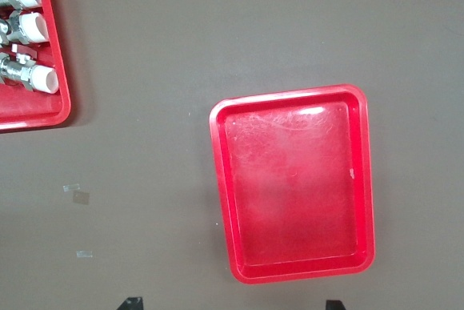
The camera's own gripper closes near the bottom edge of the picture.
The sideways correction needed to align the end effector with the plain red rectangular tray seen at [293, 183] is 0.08m to the right.
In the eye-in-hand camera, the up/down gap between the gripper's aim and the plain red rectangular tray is 0.03m up.
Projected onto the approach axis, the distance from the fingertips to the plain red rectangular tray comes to 0.40m.
